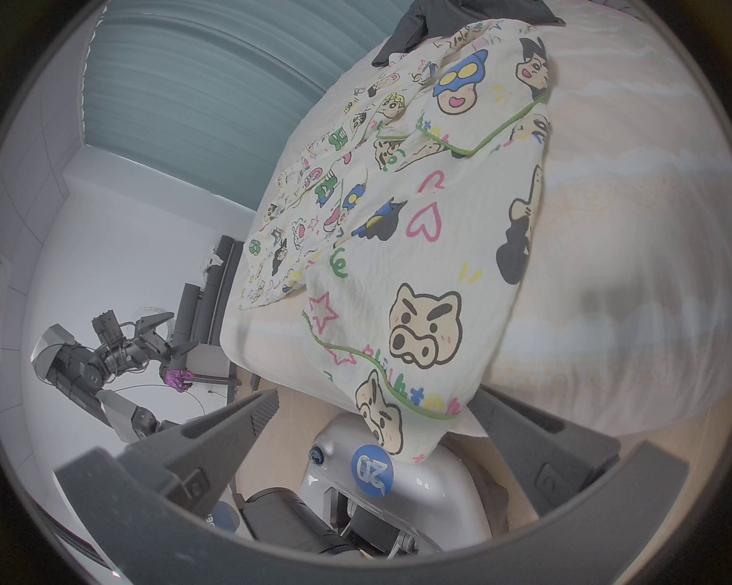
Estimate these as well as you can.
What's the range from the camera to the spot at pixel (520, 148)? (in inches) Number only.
3.1
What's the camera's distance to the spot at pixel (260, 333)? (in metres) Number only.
0.305
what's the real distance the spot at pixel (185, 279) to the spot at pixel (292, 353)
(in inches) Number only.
97.3
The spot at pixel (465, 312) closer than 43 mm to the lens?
No.
